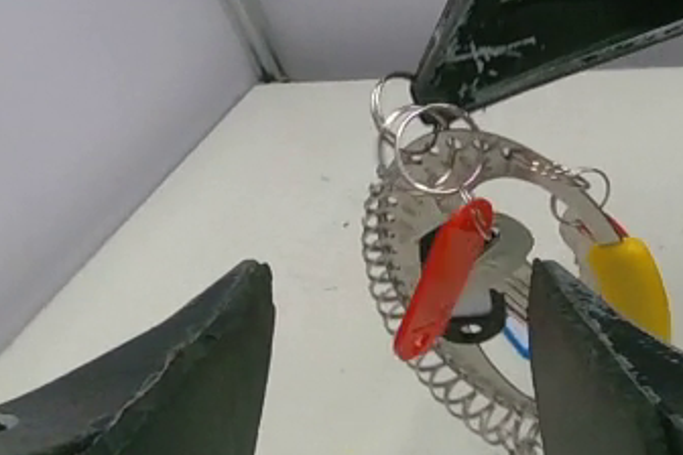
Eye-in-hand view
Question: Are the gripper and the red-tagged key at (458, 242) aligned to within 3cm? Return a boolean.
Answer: False

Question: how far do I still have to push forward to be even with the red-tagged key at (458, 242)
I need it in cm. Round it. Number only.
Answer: 4

